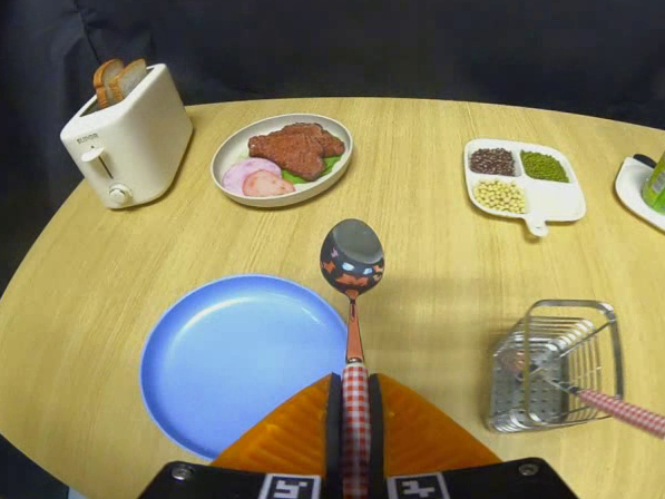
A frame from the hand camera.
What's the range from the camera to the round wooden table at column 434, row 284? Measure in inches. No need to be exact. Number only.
14
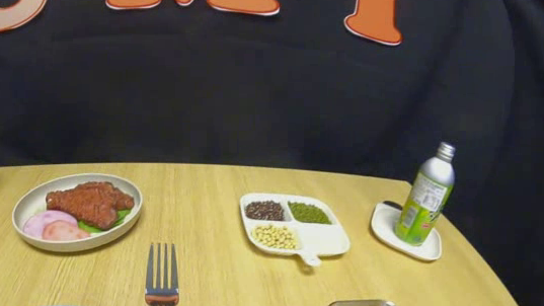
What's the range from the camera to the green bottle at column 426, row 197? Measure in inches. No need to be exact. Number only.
18
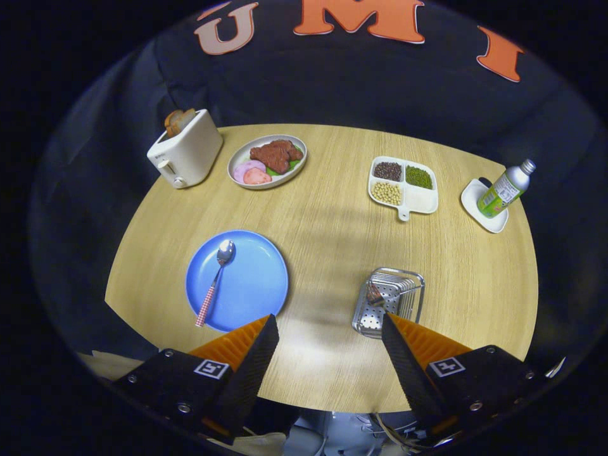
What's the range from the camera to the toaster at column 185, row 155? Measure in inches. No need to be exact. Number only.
16
